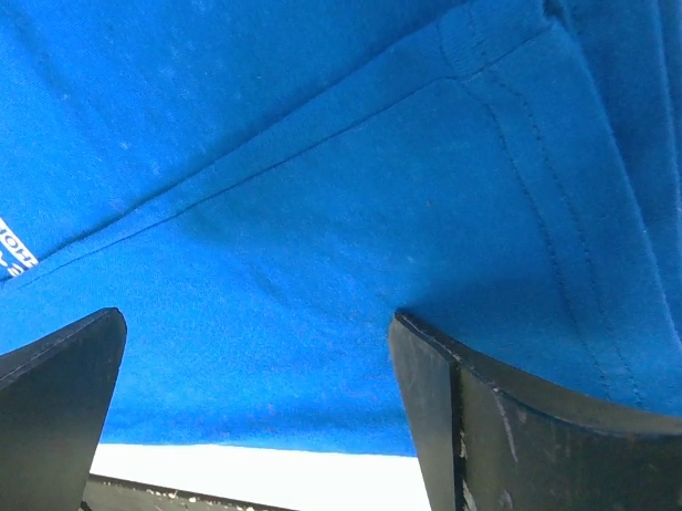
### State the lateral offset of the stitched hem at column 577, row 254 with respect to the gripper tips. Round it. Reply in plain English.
It comes to 8 cm right.

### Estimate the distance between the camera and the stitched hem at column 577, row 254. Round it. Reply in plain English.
The depth is 11 cm.

